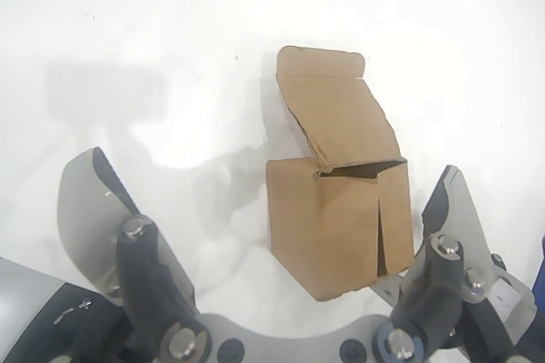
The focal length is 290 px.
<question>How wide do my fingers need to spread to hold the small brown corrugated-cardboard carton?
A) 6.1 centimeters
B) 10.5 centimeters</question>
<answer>B)</answer>
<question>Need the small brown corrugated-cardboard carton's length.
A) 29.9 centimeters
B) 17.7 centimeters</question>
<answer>B)</answer>
